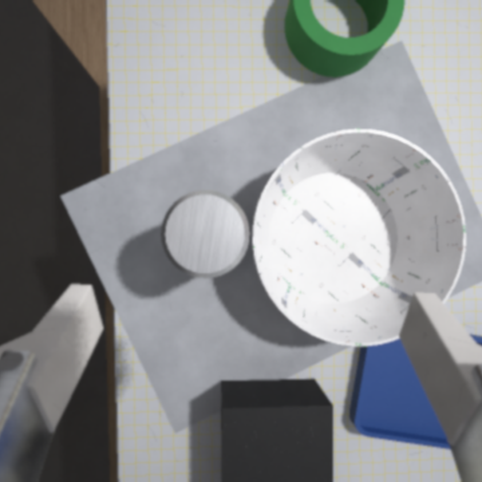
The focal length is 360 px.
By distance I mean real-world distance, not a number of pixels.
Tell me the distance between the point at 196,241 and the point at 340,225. 19.0 cm
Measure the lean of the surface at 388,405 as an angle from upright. 90°
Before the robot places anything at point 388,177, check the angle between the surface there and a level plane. 62°
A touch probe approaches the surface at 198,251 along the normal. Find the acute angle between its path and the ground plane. 90°
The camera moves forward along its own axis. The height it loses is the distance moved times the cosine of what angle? 3°
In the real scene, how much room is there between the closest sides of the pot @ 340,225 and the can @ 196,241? 0.7 cm
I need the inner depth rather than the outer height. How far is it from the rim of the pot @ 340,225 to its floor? 7.5 cm
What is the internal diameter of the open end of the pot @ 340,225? 18.5 cm
